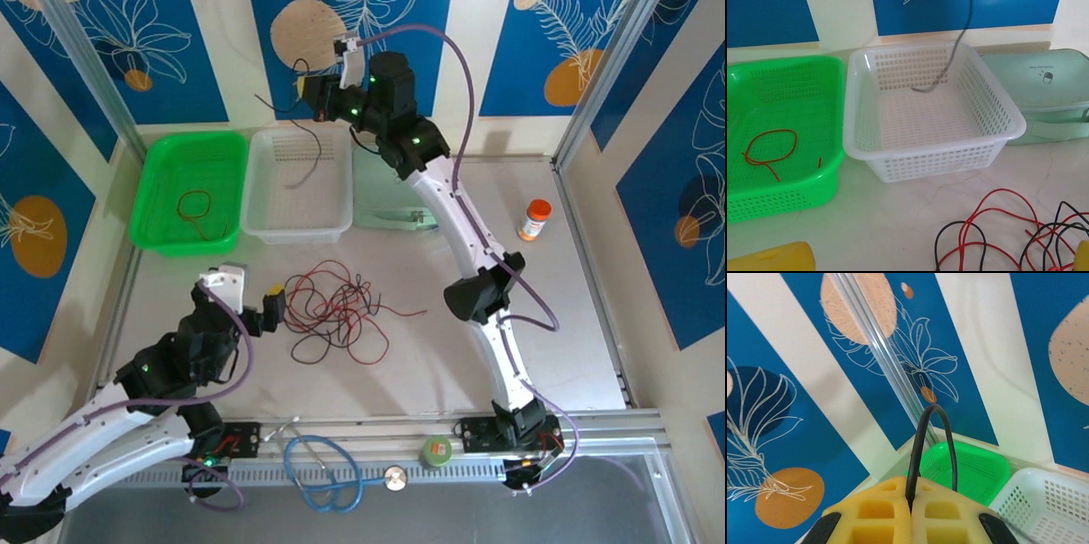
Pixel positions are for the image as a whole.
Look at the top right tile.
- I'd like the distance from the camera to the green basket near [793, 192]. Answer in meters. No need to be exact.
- 0.34 meters.
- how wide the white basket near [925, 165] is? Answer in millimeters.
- 267 millimeters.
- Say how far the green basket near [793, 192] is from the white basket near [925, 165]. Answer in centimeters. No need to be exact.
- 18 centimeters.
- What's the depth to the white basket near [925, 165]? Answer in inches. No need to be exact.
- 15 inches.
